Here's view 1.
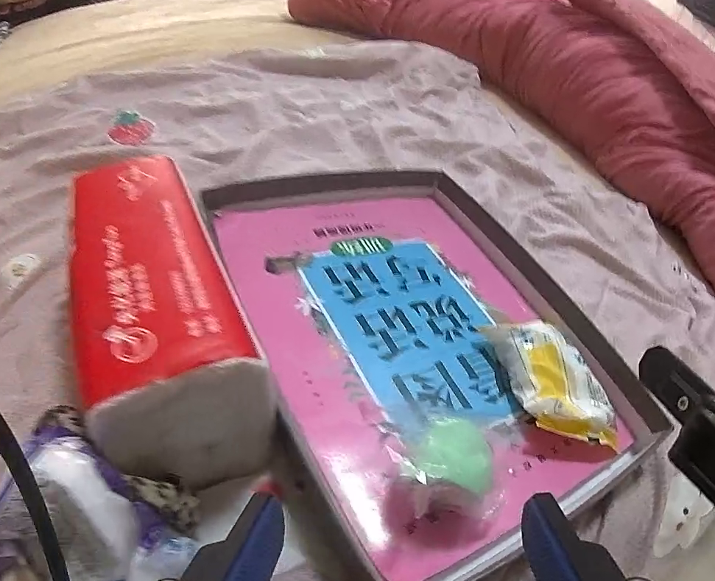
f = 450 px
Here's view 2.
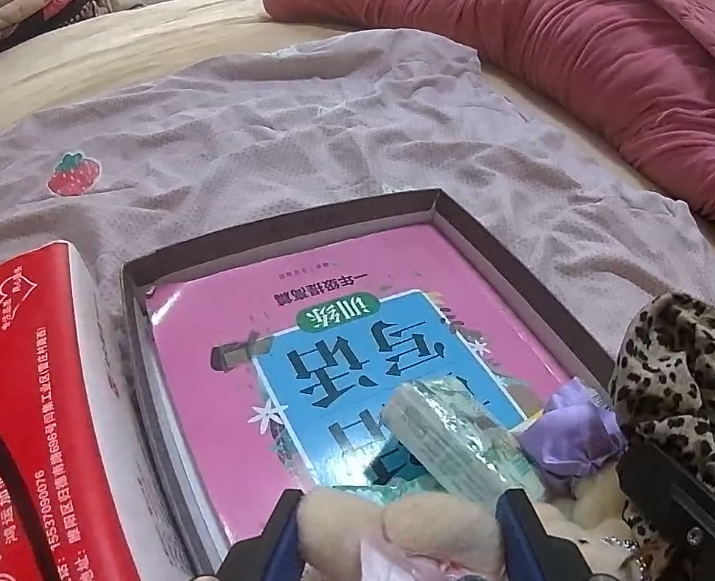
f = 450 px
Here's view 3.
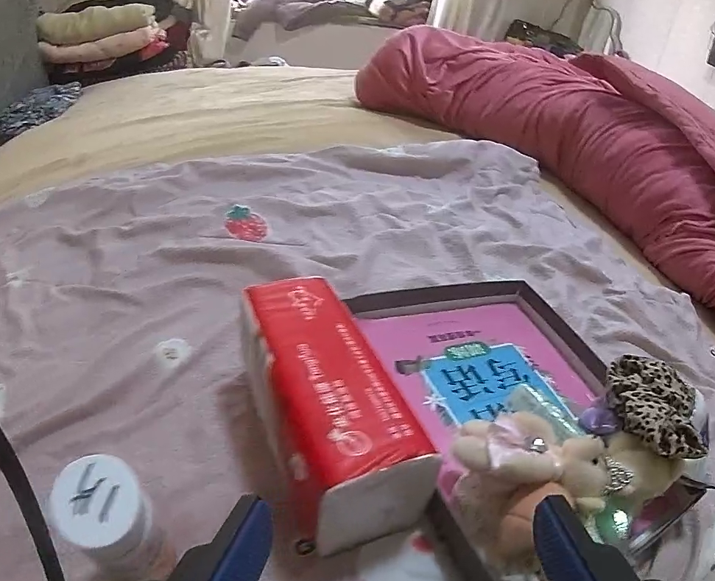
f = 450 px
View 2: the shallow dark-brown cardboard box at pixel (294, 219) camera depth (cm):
28.7
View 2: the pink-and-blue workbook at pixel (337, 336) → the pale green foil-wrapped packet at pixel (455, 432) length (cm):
10.7
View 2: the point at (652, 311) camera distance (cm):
13.5
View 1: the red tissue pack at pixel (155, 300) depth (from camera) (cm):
16.8
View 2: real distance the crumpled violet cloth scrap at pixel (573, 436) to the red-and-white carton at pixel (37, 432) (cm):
19.2
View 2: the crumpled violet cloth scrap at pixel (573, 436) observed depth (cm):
15.4
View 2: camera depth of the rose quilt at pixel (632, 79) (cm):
47.7
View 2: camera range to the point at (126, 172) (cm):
37.2
